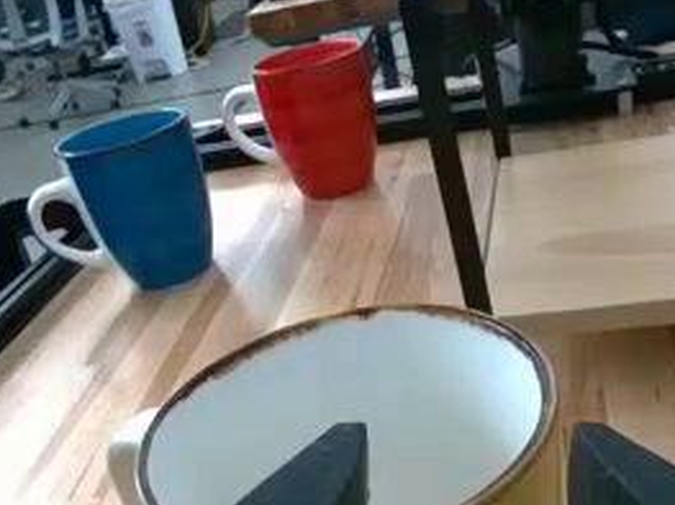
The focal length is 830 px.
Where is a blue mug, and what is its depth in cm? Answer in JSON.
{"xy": [132, 185], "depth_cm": 51.6}
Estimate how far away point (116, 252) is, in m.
0.55
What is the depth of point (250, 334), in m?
0.48
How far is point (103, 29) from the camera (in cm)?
551.2
